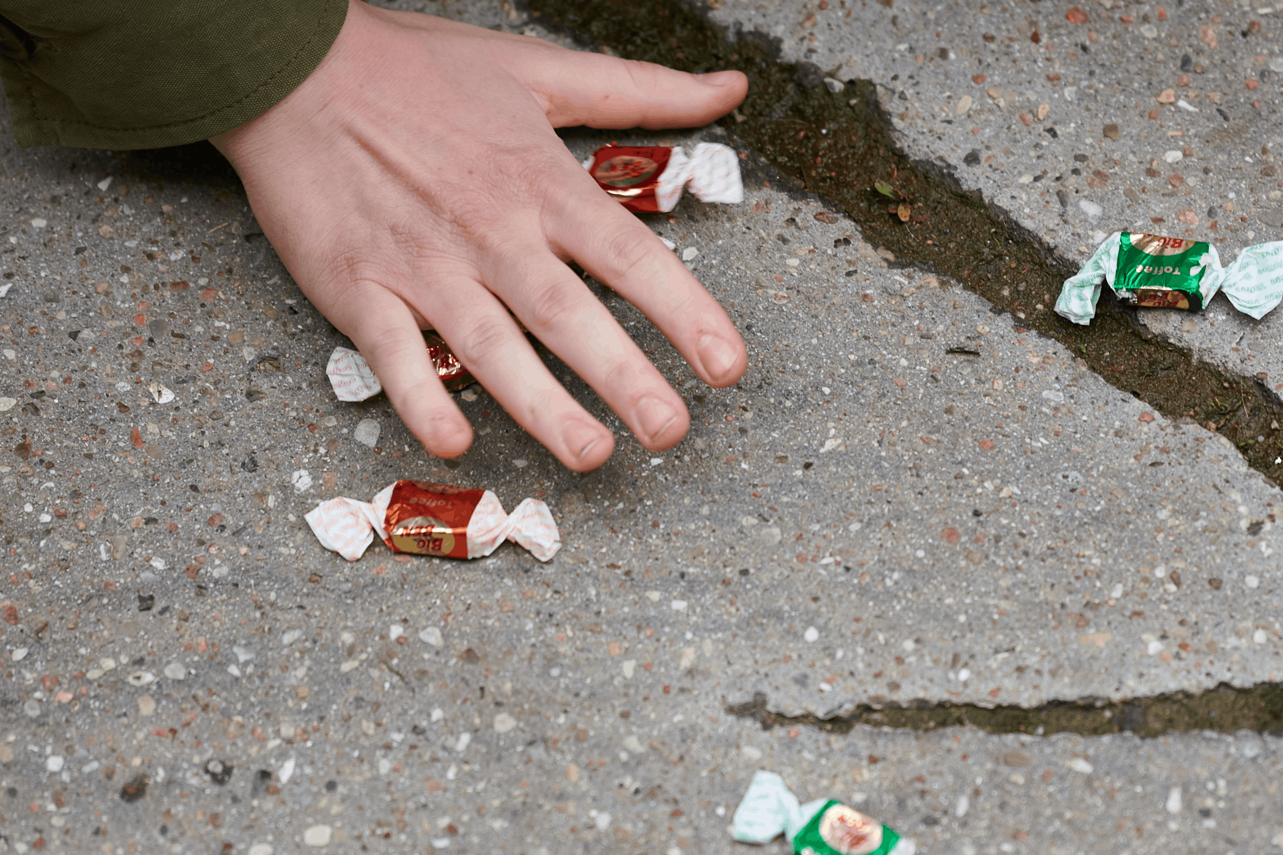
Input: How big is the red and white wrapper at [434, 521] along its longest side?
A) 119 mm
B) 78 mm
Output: B) 78 mm
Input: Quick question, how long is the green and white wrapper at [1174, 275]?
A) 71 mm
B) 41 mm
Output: A) 71 mm
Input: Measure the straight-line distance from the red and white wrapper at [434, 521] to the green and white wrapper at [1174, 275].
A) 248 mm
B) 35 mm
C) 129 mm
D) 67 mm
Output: A) 248 mm
